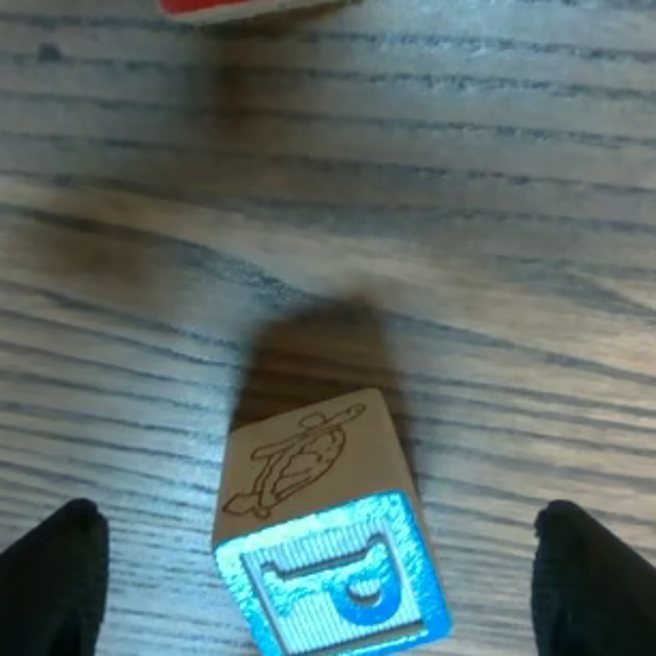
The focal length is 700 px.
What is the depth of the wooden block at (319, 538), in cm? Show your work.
Physical size ≈ 3.1 cm
Edges: (219, 569), (420, 508)
Apparent size = √((420 − 219)² + (569 − 508)²) = 210 px
Depth = focal length × physical size ÷ apparent size = 700 × 3.1 ÷ 210 = 10.3 cm
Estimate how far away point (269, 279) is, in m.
0.117
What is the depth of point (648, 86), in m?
0.108
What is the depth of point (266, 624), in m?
0.105
